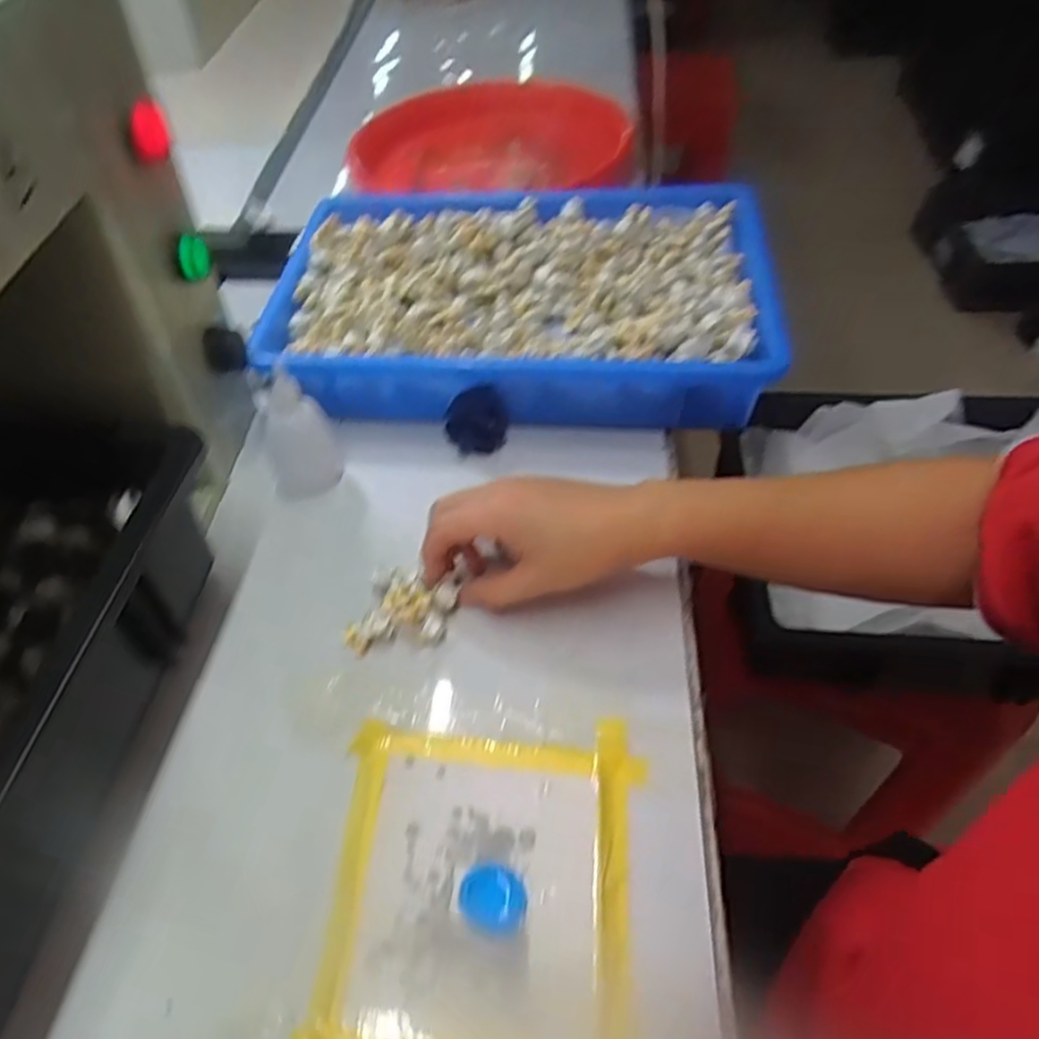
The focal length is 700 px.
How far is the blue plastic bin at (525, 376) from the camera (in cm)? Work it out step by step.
Endpoints: (254, 326), (789, 329)
Physical size ≈ 42.1 cm
Size in the image = √((789 − 254)² + (329 − 326)²) = 535 px
Depth = focal length × physical size / size in the image = 700 × 42.1 / 535 = 55.1 cm
